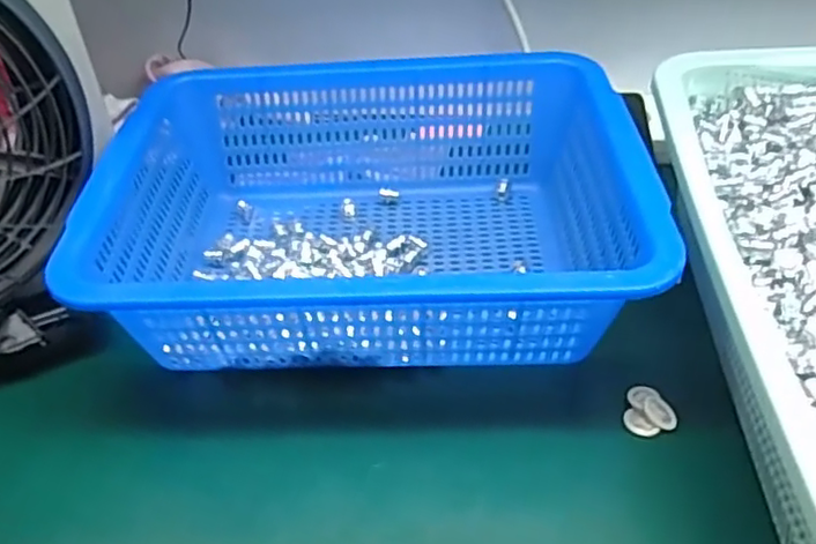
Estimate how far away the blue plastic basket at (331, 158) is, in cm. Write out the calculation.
Edges: (45, 267), (680, 232)
Actual size ≈ 44.1 cm
Size in the image = √((680 − 45)² + (267 − 232)²) = 636 px
Focal length ≈ 700 px
Depth = focal length × actual size ÷ size in the image = 700 × 44.1 ÷ 636 = 48.5 cm
